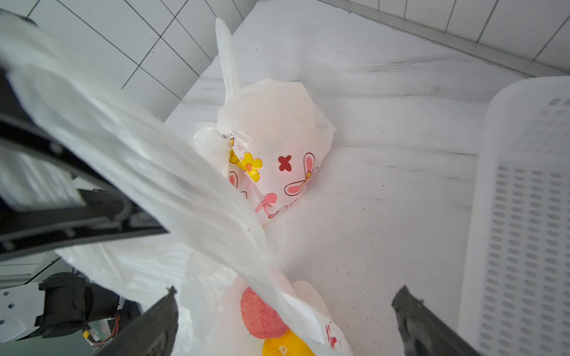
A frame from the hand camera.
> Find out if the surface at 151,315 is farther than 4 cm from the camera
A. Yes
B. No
A.
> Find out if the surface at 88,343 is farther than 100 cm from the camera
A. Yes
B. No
B.
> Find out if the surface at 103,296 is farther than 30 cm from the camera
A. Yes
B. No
A.
